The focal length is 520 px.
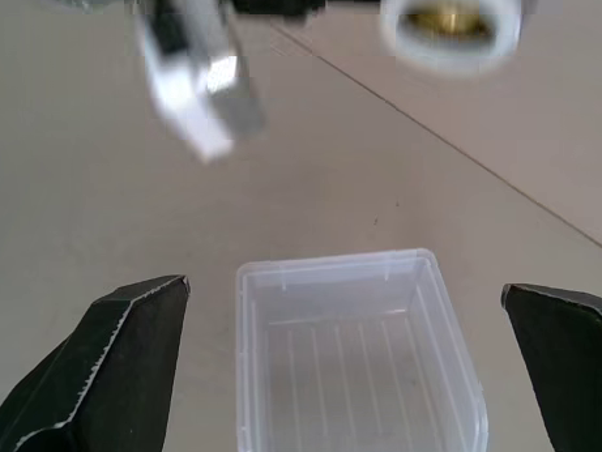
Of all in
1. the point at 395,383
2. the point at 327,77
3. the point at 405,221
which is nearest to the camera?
the point at 395,383

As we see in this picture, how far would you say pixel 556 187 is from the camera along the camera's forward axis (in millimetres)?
357

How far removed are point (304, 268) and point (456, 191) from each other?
0.145 meters

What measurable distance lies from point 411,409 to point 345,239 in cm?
11.7

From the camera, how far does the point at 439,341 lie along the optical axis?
0.259 meters

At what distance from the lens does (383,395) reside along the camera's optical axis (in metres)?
0.254

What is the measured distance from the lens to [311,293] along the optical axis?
0.278m

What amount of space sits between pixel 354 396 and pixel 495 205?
0.562 ft

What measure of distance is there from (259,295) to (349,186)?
12.0cm

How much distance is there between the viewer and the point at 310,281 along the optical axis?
0.898 ft

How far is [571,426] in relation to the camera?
7.9 cm

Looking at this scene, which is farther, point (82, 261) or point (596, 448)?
point (82, 261)

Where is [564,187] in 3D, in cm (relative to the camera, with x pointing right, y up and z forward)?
(18.4, 2.7, 35.7)

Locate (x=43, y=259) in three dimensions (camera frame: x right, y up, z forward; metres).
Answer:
(-0.156, -0.020, 0.312)

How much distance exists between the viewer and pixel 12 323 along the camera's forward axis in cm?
28.3

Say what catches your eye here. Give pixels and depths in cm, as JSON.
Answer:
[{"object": "box", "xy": [351, 369], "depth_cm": 26.5}]

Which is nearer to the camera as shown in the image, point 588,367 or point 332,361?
point 588,367

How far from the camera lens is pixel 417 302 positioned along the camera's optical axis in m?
0.283
